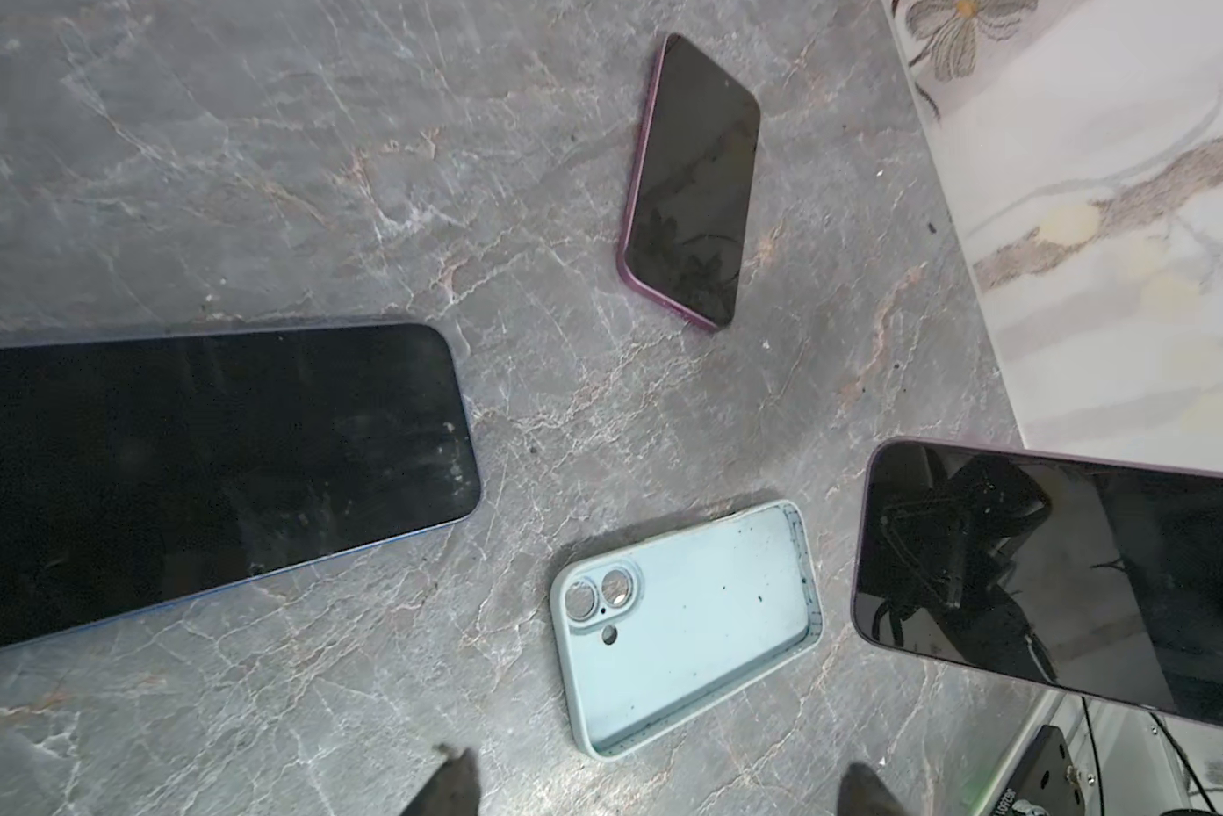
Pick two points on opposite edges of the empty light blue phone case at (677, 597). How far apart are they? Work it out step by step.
Actual span: about 7.8 cm
Endpoints: (657, 535), (713, 703)
Span in pixels = sqrt((713 - 657)^2 + (703 - 535)^2) = 177 px
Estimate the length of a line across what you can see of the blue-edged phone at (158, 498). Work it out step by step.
Actual span: about 7.0 cm
Endpoints: (124, 339), (180, 598)
Span in pixels = sqrt((180 - 124)^2 + (598 - 339)^2) = 265 px
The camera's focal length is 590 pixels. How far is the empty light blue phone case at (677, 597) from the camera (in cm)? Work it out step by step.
Depth = focal length * actual span / span in pixels = 590 * 7.8 / 177 = 26.0 cm
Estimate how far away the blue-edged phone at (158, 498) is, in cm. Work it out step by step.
Depth = focal length * actual span / span in pixels = 590 * 7.0 / 265 = 15.6 cm
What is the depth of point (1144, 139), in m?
0.471
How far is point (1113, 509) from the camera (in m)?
0.181
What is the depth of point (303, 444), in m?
0.188
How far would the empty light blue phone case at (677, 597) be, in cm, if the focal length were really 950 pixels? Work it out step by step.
Depth = focal length * actual span / span in pixels = 950 * 7.8 / 177 = 41.9 cm
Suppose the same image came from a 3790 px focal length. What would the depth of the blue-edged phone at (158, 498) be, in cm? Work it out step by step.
Depth = focal length * actual span / span in pixels = 3790 * 7.0 / 265 = 100.1 cm
